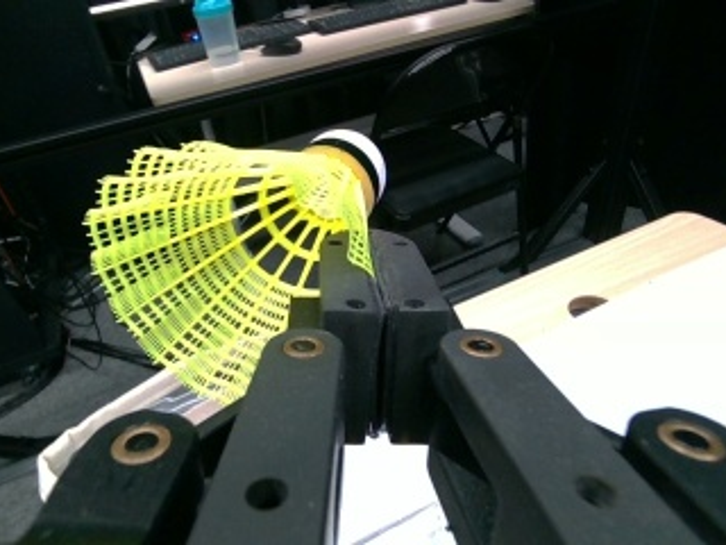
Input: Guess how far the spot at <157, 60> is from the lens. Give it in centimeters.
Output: Looks like 123.5 cm.
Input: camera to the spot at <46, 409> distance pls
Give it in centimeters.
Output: Depth: 131.2 cm.
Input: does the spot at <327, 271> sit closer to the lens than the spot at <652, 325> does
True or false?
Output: true
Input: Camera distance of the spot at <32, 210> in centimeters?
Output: I'd estimate 160.4 cm.
